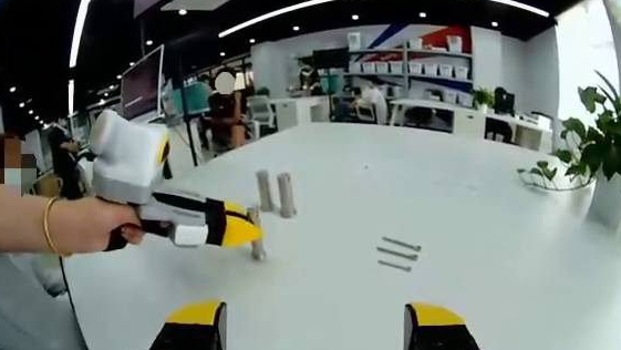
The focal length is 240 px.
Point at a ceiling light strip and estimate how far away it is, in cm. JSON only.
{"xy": [240, 26], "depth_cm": 385.7}
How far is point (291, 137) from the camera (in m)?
0.87
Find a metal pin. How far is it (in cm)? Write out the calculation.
Pixel: (287, 210)
Edge pixels: (285, 173), (288, 217)
Size in pixels = √((288 - 285)² + (217 - 173)²) = 44 px
True size ≈ 6.7 cm
Distance from the camera = focal length · true size / size in pixels = 240 · 6.7 / 44 = 36.5 cm
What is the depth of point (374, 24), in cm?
420.3
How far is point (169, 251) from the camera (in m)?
0.29
